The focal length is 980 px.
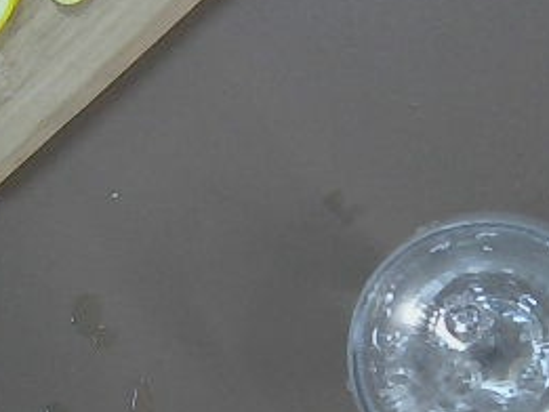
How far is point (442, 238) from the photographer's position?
0.800ft

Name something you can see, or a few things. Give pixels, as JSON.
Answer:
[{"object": "glass", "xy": [497, 345]}]

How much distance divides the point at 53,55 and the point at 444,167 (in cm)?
18.4

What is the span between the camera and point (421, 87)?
43.0 centimetres

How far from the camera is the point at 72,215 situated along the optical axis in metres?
0.464

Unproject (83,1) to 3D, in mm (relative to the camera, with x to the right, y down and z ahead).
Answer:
(-86, -92, 456)

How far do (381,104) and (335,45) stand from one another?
0.111 feet

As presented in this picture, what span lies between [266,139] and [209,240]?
0.171ft

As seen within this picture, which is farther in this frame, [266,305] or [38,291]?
[38,291]

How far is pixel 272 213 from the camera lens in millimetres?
440

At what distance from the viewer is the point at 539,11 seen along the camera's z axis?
42.2 cm

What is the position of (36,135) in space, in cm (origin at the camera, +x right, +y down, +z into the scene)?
(-11.0, -3.2, 46.0)

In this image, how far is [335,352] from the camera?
425 millimetres

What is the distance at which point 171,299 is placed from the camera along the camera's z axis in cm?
44.7

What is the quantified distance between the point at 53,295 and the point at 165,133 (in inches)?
3.66

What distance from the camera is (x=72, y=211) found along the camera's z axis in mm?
464
